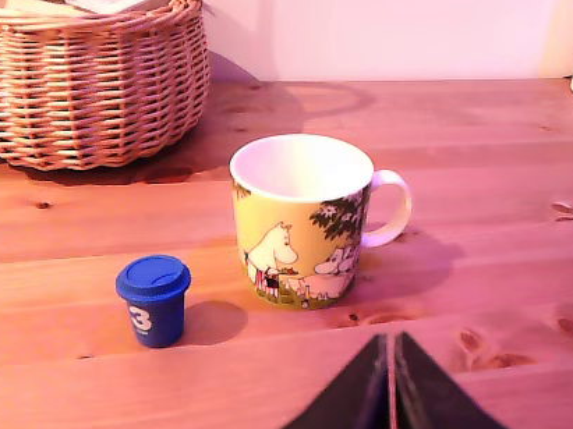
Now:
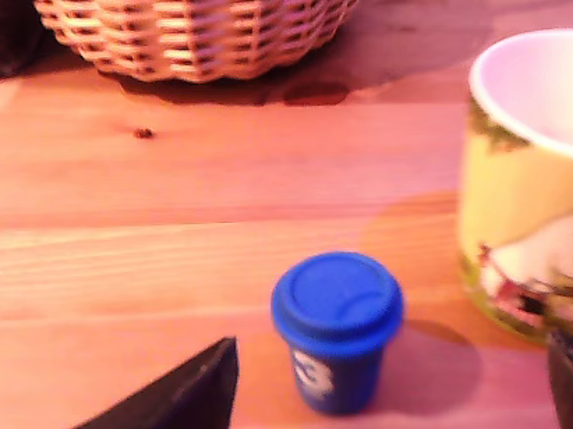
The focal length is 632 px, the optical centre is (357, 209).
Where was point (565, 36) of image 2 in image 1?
[291, 137]
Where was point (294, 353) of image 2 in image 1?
[130, 308]
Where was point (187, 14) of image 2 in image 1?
[73, 127]
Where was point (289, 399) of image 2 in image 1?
[131, 341]
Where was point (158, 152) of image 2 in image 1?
[53, 217]
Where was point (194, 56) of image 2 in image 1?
[78, 153]
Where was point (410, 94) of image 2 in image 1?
hidden
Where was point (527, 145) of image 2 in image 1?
[250, 193]
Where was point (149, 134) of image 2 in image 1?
[47, 205]
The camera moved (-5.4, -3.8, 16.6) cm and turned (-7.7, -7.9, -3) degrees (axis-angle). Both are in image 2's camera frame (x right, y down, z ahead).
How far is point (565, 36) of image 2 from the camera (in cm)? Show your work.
Same point in image 1: (291, 137)
Lens distortion: small
Without the rotation = (291, 137) rotated by (7.7, 7.9, 3) degrees = (384, 48)
Disparity in x = 384 - 565 = -181 px
Pixels from centre = 384 - 357 = 27 px
Depth = (focal length * move right - pixels from centre * move ahead) / disparity = (632 * (-5.4) - 27 * 16.6) / (-181) = (-3412.8 - 448.2) / (-181) = -3861 / (-181) = 21.3 cm
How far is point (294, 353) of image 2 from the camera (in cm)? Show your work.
Same point in image 1: (130, 308)
Lens distortion: small
Without the rotation = (130, 308) rotated by (7.7, 7.9, 3) degrees = (224, 211)
Disparity in y = 211 - 353 = -142 px
Pixels from centre = 211 - 209 = 2 px
Depth = (focal length * move down - pixels from centre * move ahead) / disparity = (632 * (-3.8) - 2 * 16.6) / (-142) = (-2401.6 - 33.2) / (-142) = -2434.8 / (-142) = 17.1 cm
